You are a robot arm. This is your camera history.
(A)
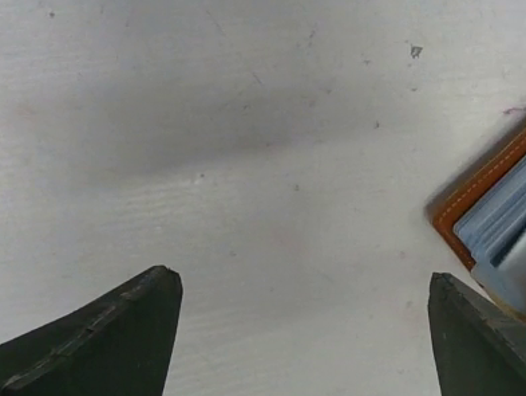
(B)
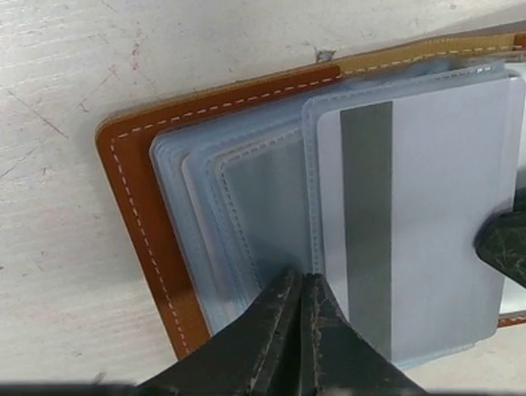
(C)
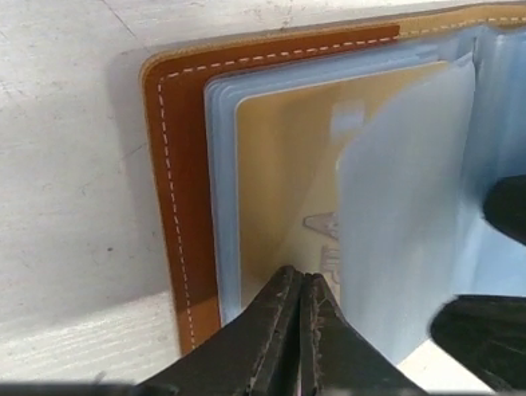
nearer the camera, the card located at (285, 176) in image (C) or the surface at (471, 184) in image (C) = card located at (285, 176) in image (C)
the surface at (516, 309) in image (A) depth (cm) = 24.3
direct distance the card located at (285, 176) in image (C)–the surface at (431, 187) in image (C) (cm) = 4.3
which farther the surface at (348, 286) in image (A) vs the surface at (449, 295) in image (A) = surface at (348, 286) in image (A)
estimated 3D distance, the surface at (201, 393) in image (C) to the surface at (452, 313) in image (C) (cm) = 7.0
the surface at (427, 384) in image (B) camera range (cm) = 21.6
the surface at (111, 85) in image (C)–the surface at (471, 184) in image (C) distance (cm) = 9.9
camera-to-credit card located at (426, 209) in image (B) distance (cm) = 14.8
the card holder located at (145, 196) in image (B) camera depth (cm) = 14.2
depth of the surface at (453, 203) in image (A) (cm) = 24.3
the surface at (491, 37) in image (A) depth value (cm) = 22.3
